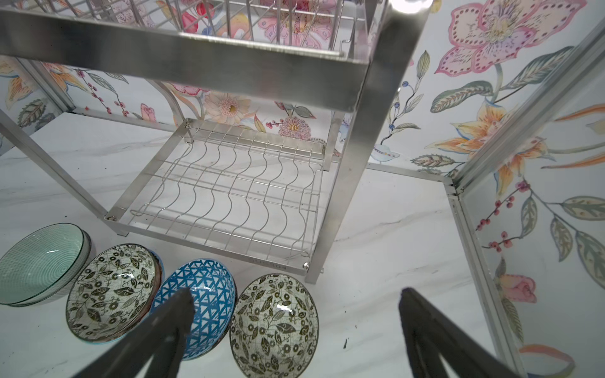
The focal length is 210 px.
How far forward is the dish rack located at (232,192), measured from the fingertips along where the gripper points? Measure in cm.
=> 36 cm.
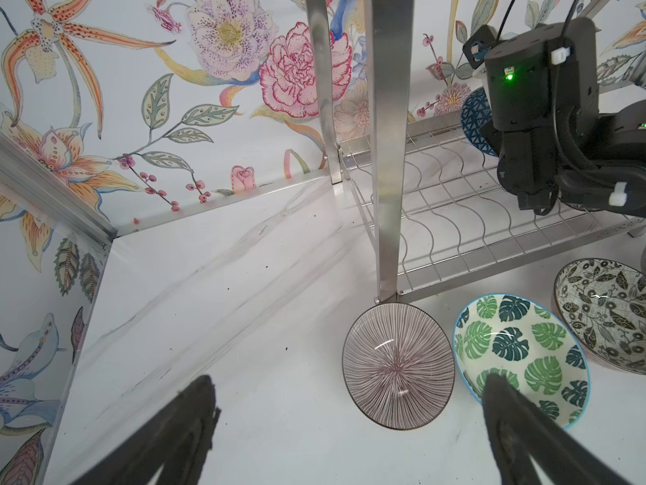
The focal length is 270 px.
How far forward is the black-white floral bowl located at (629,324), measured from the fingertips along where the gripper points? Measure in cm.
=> 17 cm.
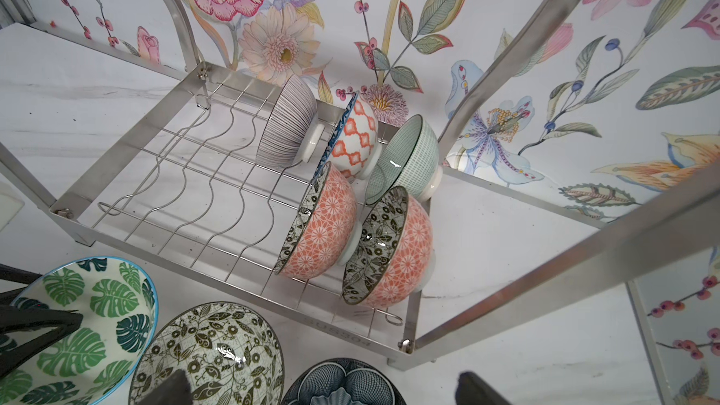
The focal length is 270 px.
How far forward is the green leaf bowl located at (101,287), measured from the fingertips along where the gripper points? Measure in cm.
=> 16 cm.
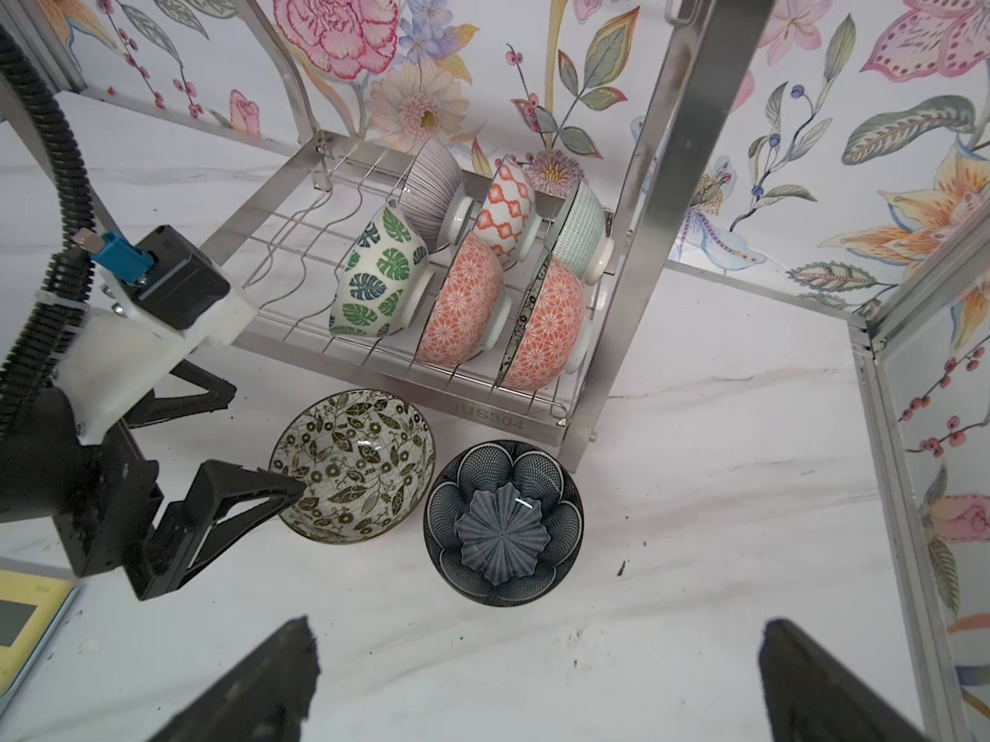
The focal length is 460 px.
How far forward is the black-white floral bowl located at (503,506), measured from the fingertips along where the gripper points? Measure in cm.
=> 23 cm.
